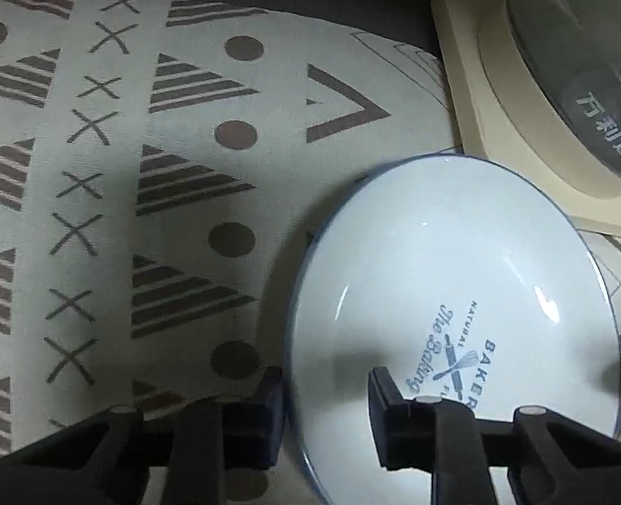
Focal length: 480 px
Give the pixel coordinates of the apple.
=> not in the image
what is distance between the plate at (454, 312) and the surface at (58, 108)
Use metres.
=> 0.188 m
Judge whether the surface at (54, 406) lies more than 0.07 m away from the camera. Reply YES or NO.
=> YES
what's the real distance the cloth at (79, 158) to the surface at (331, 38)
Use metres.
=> 0.133 m
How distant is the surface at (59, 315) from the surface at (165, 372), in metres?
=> 0.043 m
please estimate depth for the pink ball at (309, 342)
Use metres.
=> not found
